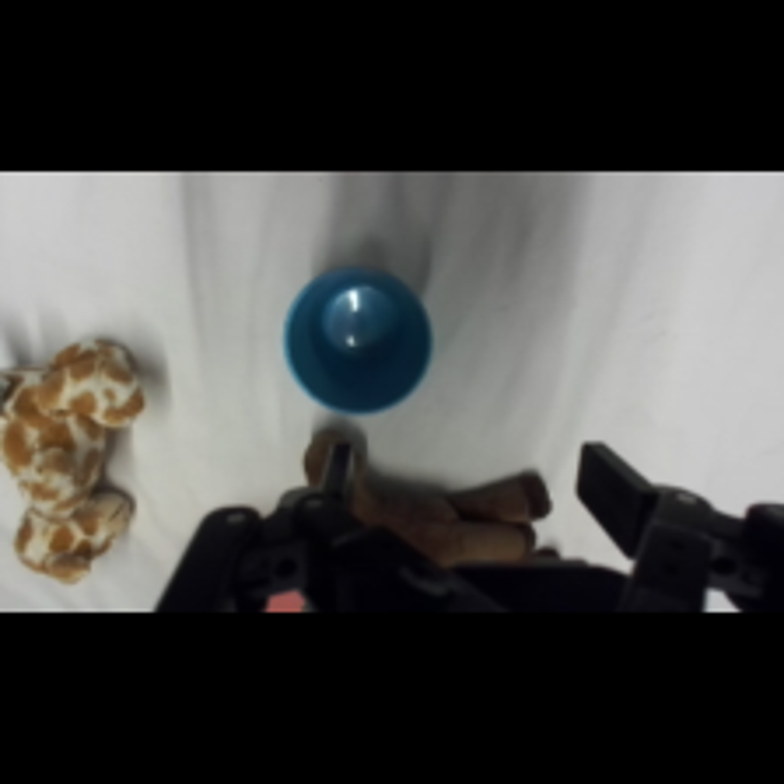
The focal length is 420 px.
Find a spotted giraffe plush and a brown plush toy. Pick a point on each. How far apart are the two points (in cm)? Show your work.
Spotted giraffe plush: at (68, 460), depth ≈ 25.0 cm
Brown plush toy: at (439, 505), depth ≈ 31.1 cm
Offset across the image ≈ 23.0 cm
Depth offset = 31.1 − 25.0 = 6.1 cm
Straight-line distance = √(offset across the image² + depth offset²) = √(23.0² + 6.1²) = 23.8 cm
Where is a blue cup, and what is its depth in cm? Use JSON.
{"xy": [358, 341], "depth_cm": 29.2}
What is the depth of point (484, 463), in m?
0.336
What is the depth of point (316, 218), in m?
0.280
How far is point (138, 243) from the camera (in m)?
0.282
